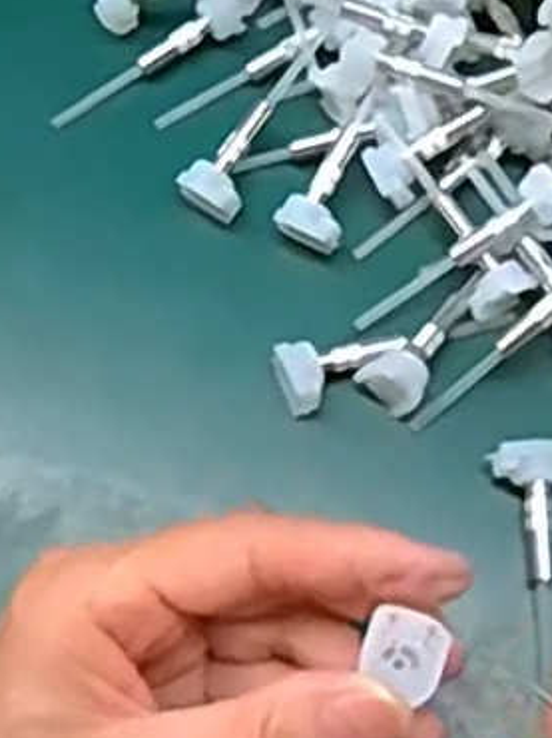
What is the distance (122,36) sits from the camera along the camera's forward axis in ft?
1.335

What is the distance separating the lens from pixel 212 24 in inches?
15.84

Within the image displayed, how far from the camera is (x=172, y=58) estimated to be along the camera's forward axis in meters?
0.402

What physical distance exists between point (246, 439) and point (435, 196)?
8.7cm

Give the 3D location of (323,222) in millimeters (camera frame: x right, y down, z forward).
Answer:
(13, -41, 370)

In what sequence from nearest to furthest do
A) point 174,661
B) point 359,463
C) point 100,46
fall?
point 174,661
point 359,463
point 100,46

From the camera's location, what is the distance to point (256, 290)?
379mm

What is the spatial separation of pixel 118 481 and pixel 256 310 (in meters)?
0.062

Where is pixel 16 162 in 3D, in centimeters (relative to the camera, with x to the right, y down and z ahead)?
(-7.8, -6.2, 39.4)

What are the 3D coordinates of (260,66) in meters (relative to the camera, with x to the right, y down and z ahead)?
(-0.005, -0.092, 0.398)

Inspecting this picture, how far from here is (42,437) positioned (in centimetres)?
36.4

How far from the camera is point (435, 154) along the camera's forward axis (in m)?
0.377

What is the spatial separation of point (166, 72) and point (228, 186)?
0.168 ft

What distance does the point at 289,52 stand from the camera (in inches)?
15.62

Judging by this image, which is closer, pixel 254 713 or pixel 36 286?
pixel 254 713

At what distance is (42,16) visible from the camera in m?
0.413

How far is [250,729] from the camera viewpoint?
0.274 m

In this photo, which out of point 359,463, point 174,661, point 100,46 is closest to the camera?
point 174,661

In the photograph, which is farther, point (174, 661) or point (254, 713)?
point (174, 661)

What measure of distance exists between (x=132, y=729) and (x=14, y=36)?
0.229 meters

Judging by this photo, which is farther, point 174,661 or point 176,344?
point 176,344

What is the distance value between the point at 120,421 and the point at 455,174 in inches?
4.67

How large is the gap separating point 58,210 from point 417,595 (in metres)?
0.170
